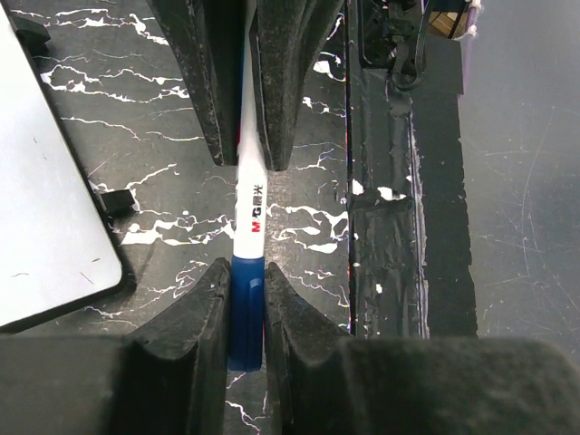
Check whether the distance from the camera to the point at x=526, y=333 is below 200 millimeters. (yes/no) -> no
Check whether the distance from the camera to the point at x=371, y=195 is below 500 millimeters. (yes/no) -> yes
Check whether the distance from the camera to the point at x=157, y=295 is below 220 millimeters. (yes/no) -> no
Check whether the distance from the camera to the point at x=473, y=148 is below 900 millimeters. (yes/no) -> yes
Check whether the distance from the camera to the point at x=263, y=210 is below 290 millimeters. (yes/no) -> yes
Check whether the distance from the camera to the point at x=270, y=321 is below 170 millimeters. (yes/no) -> yes
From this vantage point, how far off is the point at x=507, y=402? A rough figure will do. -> 32 millimeters
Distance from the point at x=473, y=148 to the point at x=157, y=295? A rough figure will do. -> 339 millimeters
